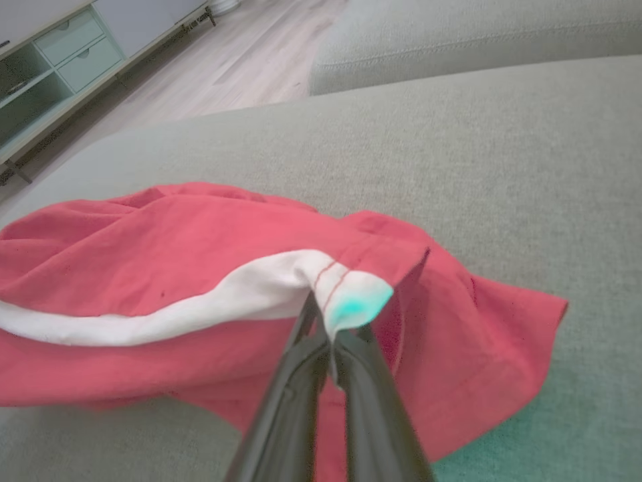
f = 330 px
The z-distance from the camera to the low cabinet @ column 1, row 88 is 168.3cm.
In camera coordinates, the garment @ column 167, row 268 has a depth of 16.3cm.
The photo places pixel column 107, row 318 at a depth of 16.1cm.
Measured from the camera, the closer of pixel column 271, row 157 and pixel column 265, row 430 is pixel column 265, row 430.
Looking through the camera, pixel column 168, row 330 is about 14.0cm away.
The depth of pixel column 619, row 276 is 14.0cm.
